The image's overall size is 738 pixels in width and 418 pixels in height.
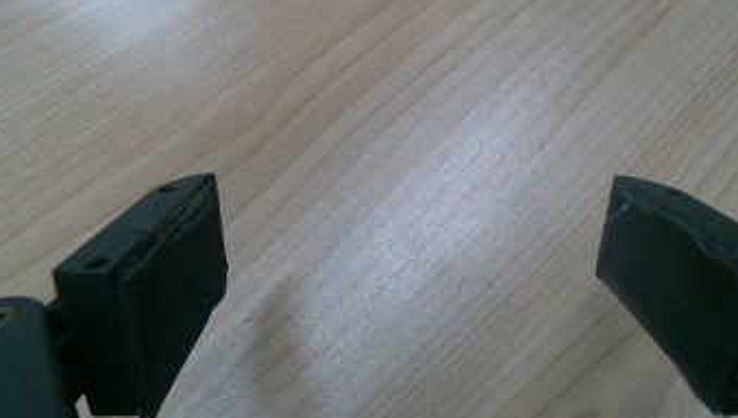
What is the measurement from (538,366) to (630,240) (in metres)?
0.042

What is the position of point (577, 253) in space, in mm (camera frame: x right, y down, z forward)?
(56, 12, 125)

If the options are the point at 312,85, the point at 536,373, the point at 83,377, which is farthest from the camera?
the point at 312,85

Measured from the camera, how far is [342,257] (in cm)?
12.9

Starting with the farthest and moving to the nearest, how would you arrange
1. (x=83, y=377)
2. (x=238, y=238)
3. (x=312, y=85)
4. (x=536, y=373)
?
(x=312, y=85), (x=238, y=238), (x=536, y=373), (x=83, y=377)

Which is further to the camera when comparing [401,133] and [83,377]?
[401,133]

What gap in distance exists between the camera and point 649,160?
0.136 meters

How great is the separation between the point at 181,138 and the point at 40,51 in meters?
0.071

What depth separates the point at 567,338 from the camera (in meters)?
0.116

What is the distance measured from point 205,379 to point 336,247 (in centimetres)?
4.6

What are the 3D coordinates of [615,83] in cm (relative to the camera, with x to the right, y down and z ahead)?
(7.9, -4.0, 14.9)

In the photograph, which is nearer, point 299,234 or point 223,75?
point 299,234

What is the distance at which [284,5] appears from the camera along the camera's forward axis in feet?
0.570

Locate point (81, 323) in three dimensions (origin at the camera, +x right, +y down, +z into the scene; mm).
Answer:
(-41, 16, 68)

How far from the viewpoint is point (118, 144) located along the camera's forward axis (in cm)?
15.0

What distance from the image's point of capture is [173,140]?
0.491 ft

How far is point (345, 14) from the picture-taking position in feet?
0.557

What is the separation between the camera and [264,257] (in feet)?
0.429

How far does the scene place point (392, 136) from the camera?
14.5 centimetres

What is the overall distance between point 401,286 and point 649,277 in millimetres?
59

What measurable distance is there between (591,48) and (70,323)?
163 millimetres

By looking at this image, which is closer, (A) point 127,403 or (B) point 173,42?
(A) point 127,403

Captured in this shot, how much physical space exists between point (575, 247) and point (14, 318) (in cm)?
12.1
